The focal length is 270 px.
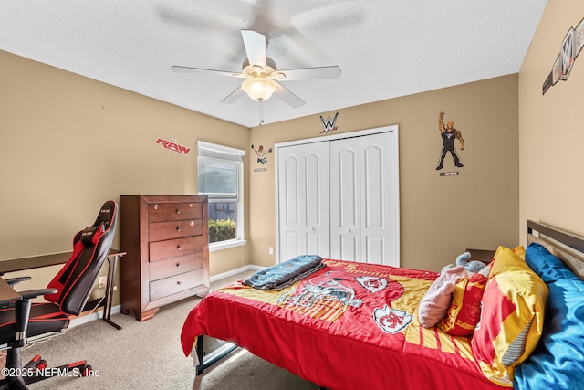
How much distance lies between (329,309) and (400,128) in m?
2.70

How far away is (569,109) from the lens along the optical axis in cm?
146

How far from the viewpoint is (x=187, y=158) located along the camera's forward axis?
12.8ft

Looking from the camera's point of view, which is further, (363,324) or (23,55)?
(23,55)

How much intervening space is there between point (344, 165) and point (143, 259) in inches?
113

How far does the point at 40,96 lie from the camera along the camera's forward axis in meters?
2.58

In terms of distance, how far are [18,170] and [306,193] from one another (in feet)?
11.0

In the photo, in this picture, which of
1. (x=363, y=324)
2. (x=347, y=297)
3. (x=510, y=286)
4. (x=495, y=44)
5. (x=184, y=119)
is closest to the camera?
(x=510, y=286)

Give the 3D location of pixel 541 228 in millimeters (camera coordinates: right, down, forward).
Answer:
(1691, 229, 1806)

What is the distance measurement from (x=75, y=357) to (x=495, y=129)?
462cm

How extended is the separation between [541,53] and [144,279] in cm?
413

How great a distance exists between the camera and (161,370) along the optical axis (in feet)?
6.87

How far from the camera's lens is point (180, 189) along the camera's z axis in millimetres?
3816

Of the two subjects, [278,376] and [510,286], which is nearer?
[510,286]

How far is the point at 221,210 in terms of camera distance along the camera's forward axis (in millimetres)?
4527

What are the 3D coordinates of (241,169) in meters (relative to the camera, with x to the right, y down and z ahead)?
(-0.91, -0.46, 4.81)

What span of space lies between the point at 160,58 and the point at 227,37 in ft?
2.59

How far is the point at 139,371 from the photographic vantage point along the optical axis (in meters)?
2.08

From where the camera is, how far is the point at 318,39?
2244 mm

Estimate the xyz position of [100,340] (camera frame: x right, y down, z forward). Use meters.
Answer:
(-1.81, 1.37, 2.52)

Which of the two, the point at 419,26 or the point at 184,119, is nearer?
the point at 419,26

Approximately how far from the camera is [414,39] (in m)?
2.26

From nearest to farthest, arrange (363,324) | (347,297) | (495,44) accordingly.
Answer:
(363,324) → (347,297) → (495,44)
